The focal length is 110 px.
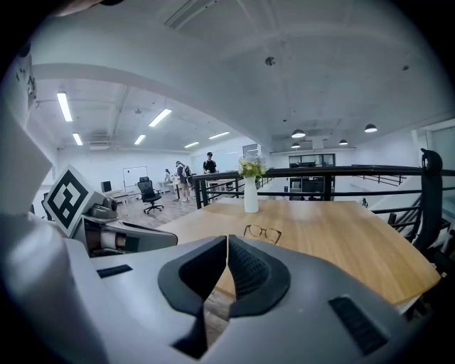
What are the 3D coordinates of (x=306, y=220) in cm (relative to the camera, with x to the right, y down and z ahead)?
(40.2, 19.5, 46.0)

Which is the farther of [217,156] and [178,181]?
[217,156]

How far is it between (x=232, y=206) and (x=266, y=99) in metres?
3.71

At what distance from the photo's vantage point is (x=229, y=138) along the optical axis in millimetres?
5548

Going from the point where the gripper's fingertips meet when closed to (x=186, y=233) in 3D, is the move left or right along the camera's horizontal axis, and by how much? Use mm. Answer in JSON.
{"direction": "left", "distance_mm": 196}

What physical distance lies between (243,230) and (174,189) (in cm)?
557.1

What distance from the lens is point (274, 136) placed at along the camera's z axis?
517.7cm

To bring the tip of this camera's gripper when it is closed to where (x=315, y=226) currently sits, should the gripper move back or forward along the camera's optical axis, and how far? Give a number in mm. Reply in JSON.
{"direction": "forward", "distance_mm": 289}

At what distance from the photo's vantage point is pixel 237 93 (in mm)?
2217

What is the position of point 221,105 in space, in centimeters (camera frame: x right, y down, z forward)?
(-13.8, -156.9, 192.7)

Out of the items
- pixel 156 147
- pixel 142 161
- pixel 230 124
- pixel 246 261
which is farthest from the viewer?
pixel 156 147

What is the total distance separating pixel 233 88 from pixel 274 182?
4.63 metres

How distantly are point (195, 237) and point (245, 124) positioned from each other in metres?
3.19

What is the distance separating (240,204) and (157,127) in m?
5.06

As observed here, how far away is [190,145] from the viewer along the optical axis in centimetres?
581.2

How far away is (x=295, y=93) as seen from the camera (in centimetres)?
245.5

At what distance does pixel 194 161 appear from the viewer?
5776mm

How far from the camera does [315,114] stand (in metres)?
3.21

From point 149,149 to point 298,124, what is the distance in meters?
7.66

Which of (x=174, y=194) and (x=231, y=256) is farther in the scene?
(x=174, y=194)

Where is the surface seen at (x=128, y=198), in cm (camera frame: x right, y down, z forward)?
(-472.6, 76.5, 401.2)

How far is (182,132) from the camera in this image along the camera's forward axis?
15.682ft

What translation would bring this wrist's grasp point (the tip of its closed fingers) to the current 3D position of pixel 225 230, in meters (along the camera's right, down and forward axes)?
(-0.005, 0.176, 0.386)

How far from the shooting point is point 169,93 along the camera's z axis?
1133mm

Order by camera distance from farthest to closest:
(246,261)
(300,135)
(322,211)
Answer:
(300,135)
(322,211)
(246,261)

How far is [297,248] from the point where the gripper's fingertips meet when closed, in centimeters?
36.1

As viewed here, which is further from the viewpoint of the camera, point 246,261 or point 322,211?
point 322,211
